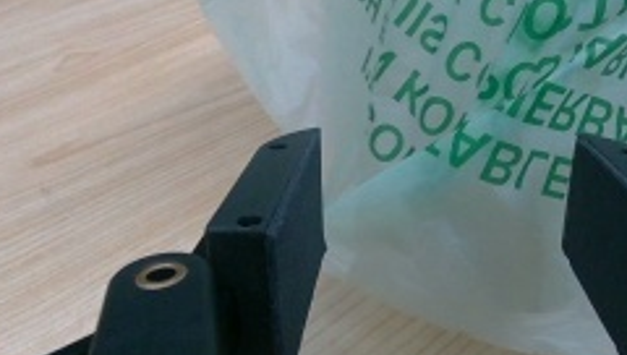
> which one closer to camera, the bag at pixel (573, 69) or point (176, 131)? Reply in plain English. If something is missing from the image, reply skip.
Depth-wise, of the bag at pixel (573, 69) and point (176, 131), the nearer is the bag at pixel (573, 69).
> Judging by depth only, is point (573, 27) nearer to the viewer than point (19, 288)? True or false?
True.
